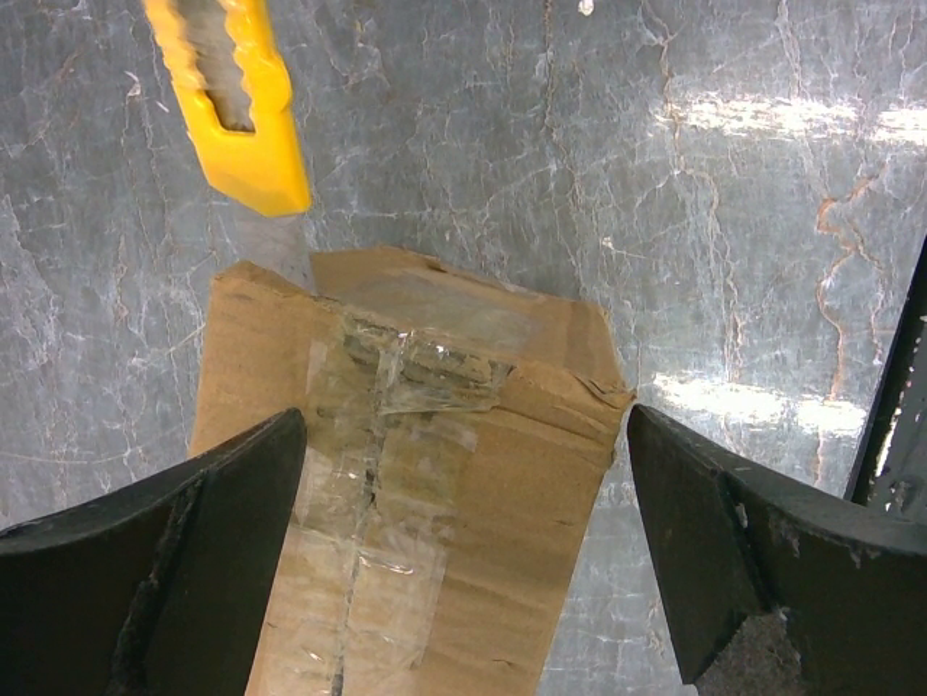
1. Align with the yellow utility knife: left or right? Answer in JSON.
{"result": "left"}
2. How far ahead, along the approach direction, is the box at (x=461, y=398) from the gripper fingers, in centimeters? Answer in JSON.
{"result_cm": 0.9}
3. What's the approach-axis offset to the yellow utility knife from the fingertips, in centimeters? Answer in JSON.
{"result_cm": 2.4}
